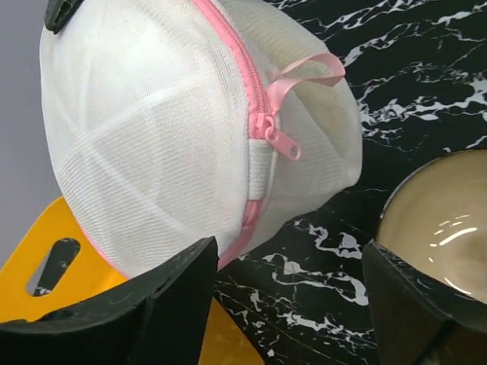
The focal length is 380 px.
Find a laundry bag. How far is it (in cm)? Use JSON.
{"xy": [202, 117], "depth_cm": 15.6}
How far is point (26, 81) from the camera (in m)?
0.570
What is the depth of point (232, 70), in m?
0.151
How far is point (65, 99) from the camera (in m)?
0.177
